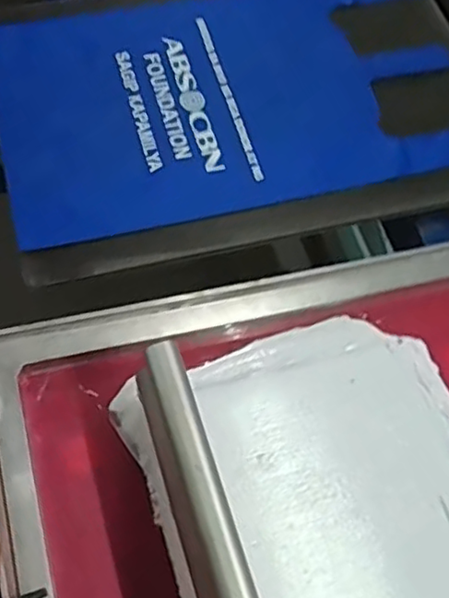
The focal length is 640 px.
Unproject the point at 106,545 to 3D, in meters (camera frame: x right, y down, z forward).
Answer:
(-0.102, 0.211, 0.547)

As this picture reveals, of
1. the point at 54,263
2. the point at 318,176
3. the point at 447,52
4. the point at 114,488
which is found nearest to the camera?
the point at 114,488

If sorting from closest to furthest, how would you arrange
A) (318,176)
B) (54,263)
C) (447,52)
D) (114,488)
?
(114,488)
(54,263)
(318,176)
(447,52)

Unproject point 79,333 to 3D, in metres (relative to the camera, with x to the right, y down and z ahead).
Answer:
(-0.134, 0.031, 0.584)

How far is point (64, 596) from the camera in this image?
0.534 meters

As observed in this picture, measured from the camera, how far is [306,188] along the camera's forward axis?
0.733 m

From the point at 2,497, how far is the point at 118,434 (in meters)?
0.112

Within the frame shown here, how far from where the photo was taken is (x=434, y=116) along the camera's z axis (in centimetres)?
79.0

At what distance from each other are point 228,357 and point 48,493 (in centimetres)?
20.6

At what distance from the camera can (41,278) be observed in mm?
652

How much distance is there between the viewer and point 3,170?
73.3 centimetres

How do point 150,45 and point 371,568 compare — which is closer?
point 371,568

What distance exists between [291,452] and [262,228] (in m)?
0.249

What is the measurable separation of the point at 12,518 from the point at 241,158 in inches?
18.06

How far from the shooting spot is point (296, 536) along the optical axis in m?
0.564

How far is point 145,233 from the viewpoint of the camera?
0.692m

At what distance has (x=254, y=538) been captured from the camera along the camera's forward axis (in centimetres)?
55.8

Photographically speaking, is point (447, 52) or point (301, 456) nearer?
point (301, 456)

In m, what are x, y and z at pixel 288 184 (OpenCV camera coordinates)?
(0.070, -0.129, 0.733)

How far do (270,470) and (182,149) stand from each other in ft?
1.227

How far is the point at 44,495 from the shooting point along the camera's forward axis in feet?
1.829

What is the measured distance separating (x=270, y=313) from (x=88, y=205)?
0.240 m

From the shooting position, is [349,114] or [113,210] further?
[349,114]
